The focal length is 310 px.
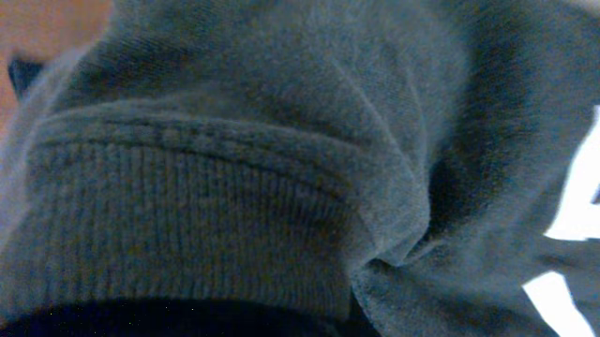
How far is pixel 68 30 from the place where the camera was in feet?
0.532

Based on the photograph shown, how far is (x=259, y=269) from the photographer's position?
61 millimetres

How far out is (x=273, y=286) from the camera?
0.060m

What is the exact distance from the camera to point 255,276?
60mm

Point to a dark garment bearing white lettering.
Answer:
[567,211]

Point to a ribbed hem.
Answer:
(188, 215)
